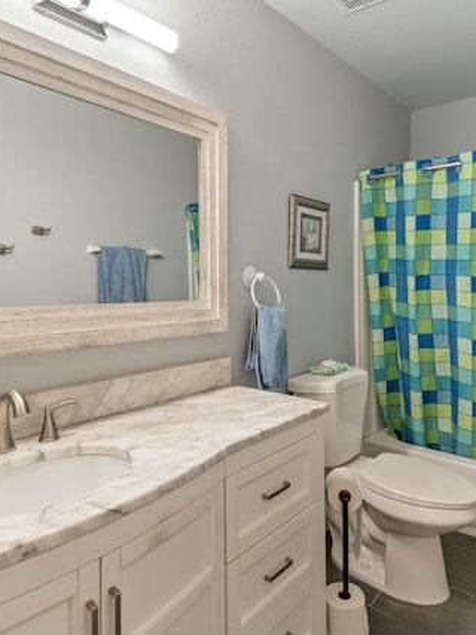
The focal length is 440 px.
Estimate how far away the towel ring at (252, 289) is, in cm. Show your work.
Endpoints: (259, 271), (259, 307)
Physical span ≈ 14.5 cm
Span in the image = 307 - 271 = 36 px
Distance = focal length × physical span / span in the image = 440 × 14.5 / 36 = 177.2 cm
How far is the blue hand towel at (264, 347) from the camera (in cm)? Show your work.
Endpoints: (267, 304), (267, 390)
Physical span ≈ 33.6 cm
Span in the image = 390 - 304 = 86 px
Distance = focal length × physical span / span in the image = 440 × 33.6 / 86 = 171.9 cm
